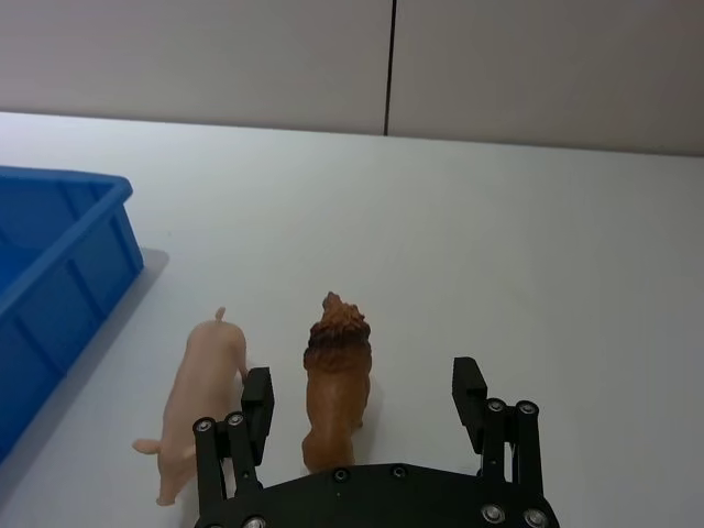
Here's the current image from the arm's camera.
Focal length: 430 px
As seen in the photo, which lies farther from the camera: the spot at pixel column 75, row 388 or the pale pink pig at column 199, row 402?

the spot at pixel column 75, row 388

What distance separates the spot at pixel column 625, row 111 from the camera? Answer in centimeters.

about 46.9 cm

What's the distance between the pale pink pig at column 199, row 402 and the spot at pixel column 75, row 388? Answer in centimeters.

about 10.8 cm

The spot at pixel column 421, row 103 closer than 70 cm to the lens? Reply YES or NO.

YES

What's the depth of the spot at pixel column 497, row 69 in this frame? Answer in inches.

about 18.1 in

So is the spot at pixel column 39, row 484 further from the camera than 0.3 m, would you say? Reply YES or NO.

NO

